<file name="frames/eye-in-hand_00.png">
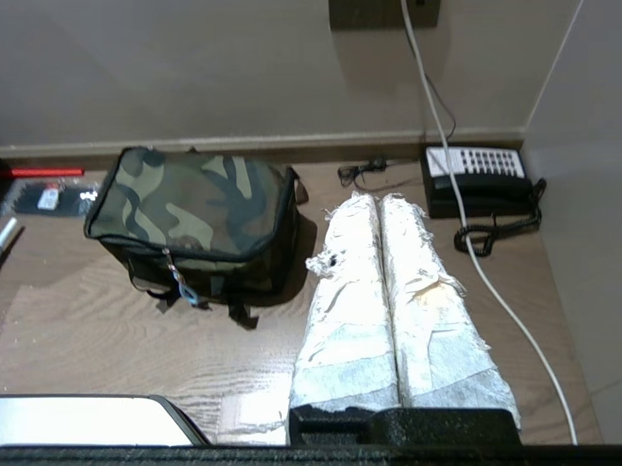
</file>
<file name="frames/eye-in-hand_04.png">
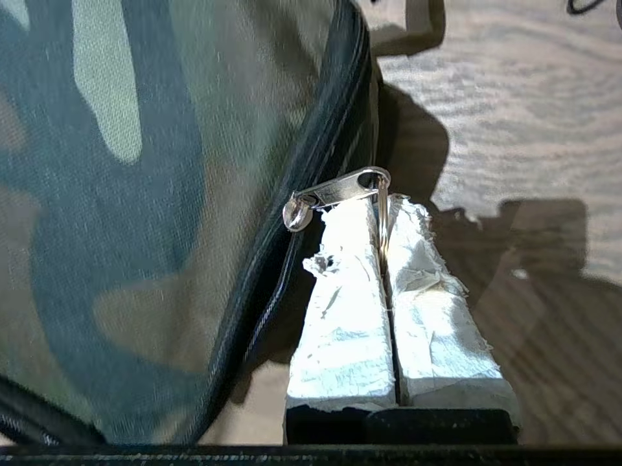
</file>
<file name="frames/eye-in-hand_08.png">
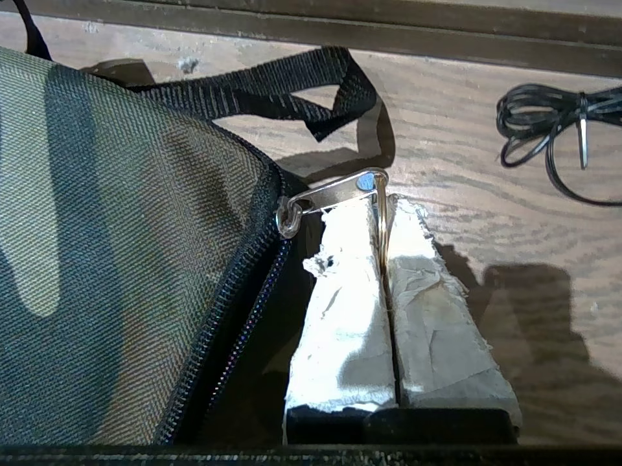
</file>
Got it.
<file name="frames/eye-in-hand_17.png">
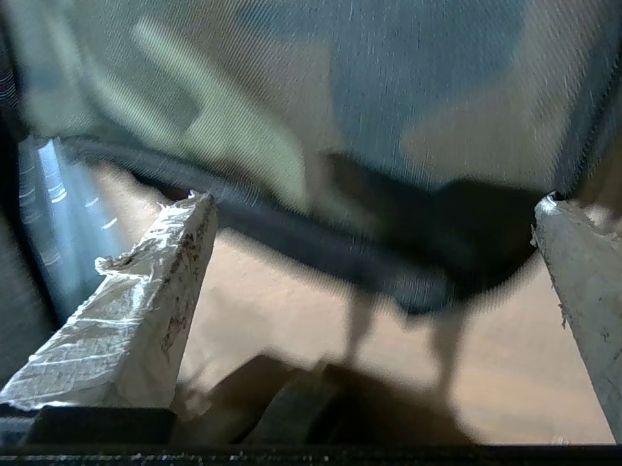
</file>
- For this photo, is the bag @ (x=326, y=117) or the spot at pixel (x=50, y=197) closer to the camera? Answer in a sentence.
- Of the bag @ (x=326, y=117) and the spot at pixel (x=50, y=197), nearest the camera position is the bag @ (x=326, y=117).
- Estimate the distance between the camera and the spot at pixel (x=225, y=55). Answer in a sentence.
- The distance from the camera to the spot at pixel (x=225, y=55) is 0.180 m.
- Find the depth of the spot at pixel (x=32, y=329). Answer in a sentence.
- The estimated depth of the spot at pixel (x=32, y=329) from the camera is 0.646 m.
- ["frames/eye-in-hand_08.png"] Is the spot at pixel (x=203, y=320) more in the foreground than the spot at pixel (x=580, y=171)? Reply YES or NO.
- YES
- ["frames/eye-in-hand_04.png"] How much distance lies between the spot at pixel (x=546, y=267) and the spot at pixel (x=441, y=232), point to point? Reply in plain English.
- Straight-line distance, the spot at pixel (x=546, y=267) to the spot at pixel (x=441, y=232): 0.072 m.
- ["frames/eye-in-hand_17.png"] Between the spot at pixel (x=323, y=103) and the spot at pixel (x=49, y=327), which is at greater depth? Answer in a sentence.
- Between the spot at pixel (x=323, y=103) and the spot at pixel (x=49, y=327), the object deeper in the scene is the spot at pixel (x=49, y=327).
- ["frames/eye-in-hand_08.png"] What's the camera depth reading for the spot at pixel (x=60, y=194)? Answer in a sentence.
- The photo places the spot at pixel (x=60, y=194) at a depth of 0.143 m.
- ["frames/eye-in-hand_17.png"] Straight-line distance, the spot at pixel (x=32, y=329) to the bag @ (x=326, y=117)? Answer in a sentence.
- The straight-line distance between the spot at pixel (x=32, y=329) and the bag @ (x=326, y=117) is 0.663 m.
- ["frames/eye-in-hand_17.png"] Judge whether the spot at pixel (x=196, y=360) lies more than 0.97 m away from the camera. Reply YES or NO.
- NO
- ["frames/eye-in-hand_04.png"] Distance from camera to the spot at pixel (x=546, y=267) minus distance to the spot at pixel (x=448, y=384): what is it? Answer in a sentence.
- Along the optical axis, the spot at pixel (x=546, y=267) is offset behind the spot at pixel (x=448, y=384) by 0.195 m.
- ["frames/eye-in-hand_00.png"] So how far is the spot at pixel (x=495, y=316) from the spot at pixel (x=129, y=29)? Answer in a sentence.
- A string stretched from the spot at pixel (x=495, y=316) to the spot at pixel (x=129, y=29) would measure 0.802 m.
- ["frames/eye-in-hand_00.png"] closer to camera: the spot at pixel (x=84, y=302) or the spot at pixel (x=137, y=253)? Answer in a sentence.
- The nearer to the camera, of the spot at pixel (x=84, y=302) and the spot at pixel (x=137, y=253), is the spot at pixel (x=137, y=253).
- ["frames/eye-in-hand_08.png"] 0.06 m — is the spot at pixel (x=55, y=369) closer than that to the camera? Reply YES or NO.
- NO
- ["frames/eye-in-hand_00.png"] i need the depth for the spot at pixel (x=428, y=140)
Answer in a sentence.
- The spot at pixel (x=428, y=140) lies at roughly 0.889 m from the camera.
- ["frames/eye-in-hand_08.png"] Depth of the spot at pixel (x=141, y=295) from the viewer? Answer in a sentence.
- The estimated depth of the spot at pixel (x=141, y=295) from the camera is 0.134 m.
